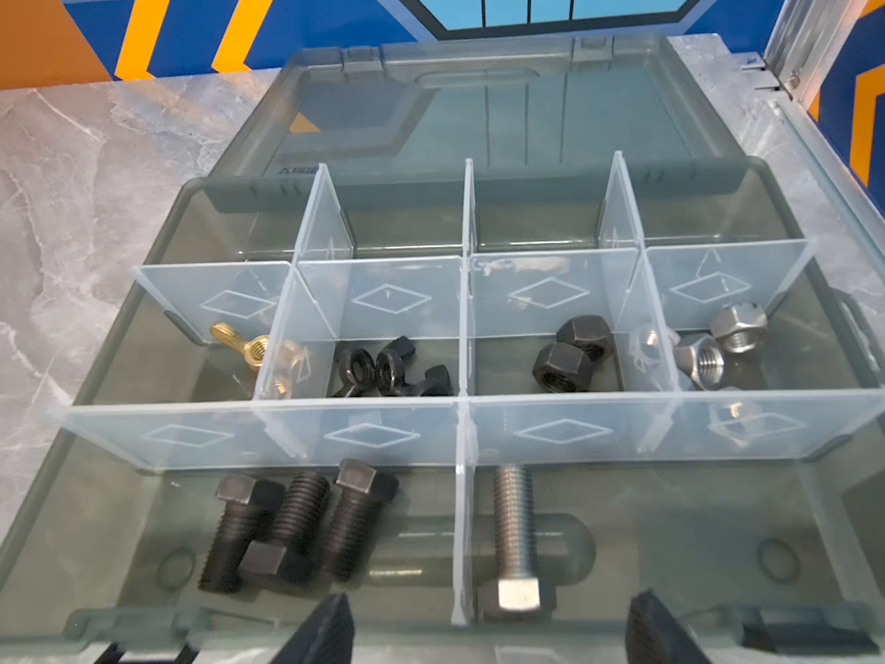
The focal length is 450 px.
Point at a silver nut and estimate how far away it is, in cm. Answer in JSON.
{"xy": [740, 326], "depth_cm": 20.6}
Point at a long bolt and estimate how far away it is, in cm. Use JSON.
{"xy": [250, 496], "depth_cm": 17.4}
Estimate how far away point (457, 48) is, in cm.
38.4
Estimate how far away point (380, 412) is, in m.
0.158
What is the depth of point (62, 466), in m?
0.161
